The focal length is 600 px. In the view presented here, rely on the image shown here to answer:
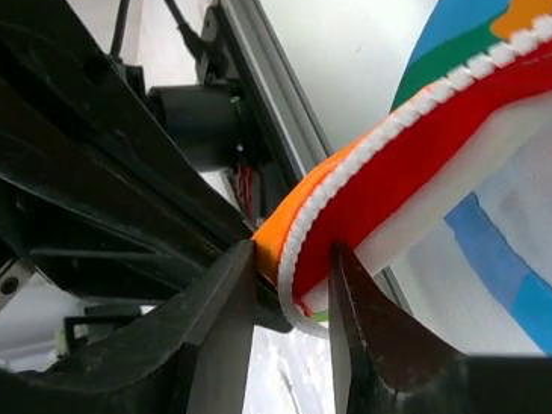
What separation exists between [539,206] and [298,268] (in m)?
0.10

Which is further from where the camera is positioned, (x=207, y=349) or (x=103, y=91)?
(x=103, y=91)

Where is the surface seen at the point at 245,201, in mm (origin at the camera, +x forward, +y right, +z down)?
(428, -21, -4)

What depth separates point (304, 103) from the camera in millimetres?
356

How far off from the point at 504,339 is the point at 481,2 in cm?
12.5

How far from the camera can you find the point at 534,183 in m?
0.20

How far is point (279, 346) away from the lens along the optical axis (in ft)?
1.41

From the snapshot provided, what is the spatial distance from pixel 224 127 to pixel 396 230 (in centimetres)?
26.4

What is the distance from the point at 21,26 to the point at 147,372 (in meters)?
0.11

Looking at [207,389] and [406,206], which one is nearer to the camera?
[207,389]

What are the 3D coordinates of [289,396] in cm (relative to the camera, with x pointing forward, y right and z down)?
(42.3, 1.0, 13.3)

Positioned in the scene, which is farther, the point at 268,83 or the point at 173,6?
the point at 173,6

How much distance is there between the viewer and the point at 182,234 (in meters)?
0.15

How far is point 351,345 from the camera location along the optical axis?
0.297ft

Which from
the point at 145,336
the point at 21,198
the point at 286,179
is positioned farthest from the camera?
the point at 286,179

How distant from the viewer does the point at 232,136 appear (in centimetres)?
40.5

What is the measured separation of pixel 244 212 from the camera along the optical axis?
1.417ft

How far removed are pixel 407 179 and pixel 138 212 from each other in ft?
0.22

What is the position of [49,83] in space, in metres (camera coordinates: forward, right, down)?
(0.148, -0.055, -0.030)

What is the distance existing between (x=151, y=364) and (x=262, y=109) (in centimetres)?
32.2

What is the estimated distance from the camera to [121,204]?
151mm

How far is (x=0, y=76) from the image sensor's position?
0.14m

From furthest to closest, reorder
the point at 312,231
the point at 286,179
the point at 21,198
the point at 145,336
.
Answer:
the point at 286,179 > the point at 21,198 > the point at 312,231 > the point at 145,336
